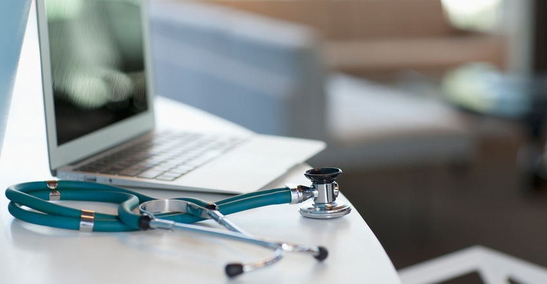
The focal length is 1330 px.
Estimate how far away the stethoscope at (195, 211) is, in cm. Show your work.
Edge pixels: (15, 218), (345, 202)
Physical size ≈ 29.2 cm
Size in the image = √((345 − 15)² + (218 − 202)²) = 330 px
Distance from the camera = focal length × physical size ÷ size in the image = 1330 × 29.2 ÷ 330 = 117.7 cm
